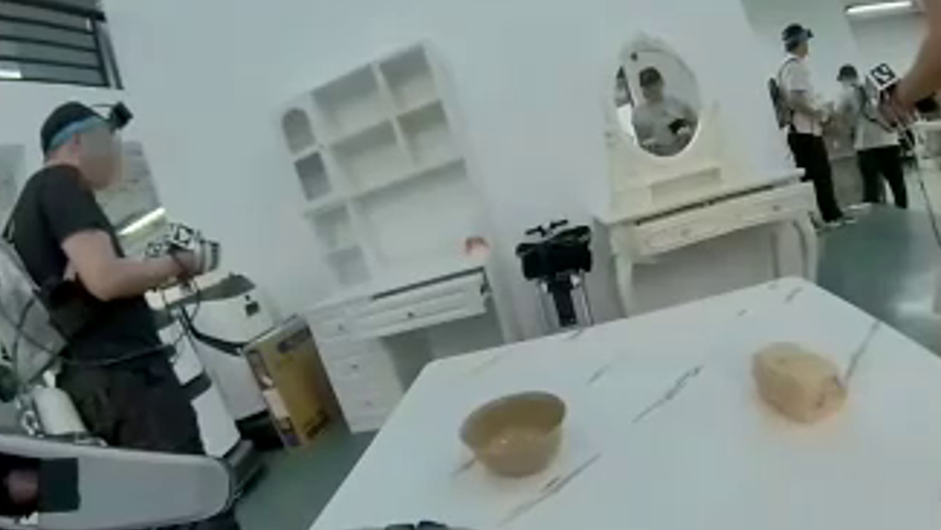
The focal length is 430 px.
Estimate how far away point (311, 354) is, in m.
2.596
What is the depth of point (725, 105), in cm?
191.7
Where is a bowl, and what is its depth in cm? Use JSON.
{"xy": [516, 432], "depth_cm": 48.3}
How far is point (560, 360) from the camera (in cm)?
66.9
